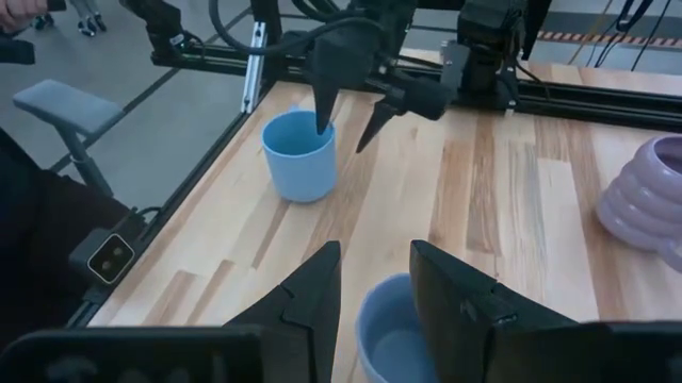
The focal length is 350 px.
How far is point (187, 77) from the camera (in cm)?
235.3
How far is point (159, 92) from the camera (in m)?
2.241
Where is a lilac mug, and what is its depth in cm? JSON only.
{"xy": [640, 201], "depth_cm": 35.2}
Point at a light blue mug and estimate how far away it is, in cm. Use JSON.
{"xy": [299, 164], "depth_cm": 38.8}
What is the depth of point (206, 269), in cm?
39.2
